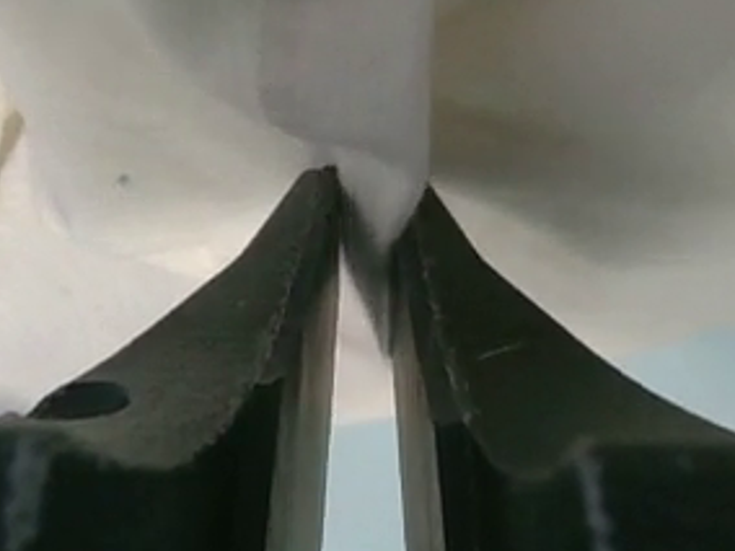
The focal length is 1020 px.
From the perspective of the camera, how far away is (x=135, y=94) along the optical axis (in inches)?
7.36

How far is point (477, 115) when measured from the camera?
150 mm

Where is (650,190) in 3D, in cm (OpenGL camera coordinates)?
(4.4, 1.3, -15.5)

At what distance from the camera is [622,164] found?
0.15 m

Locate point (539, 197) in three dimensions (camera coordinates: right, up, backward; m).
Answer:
(0.028, 0.013, -0.163)

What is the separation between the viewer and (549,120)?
147 millimetres

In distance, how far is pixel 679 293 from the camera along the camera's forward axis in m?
0.17

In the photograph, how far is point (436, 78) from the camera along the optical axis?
0.480ft

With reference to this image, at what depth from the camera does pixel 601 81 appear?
0.456ft

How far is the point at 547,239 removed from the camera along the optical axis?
0.17m

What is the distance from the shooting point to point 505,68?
14.2 centimetres
